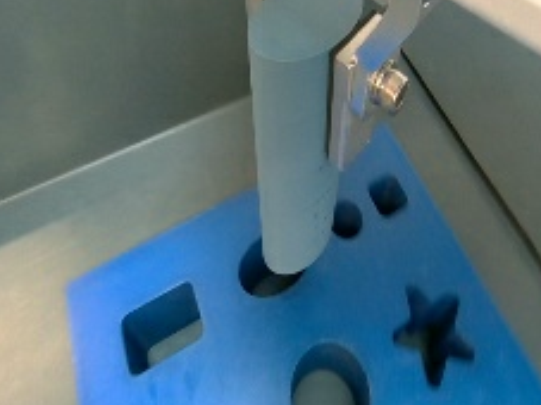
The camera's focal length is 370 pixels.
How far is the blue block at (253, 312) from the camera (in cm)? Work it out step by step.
Real size ≈ 25.0 cm
Edges: (70, 312), (496, 312)
Size in the image = 496 - 70 = 426 px
Distance = focal length * real size / size in the image = 370 * 25.0 / 426 = 21.7 cm
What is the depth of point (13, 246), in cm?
28.7
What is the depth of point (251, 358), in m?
0.21
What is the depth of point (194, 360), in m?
0.20
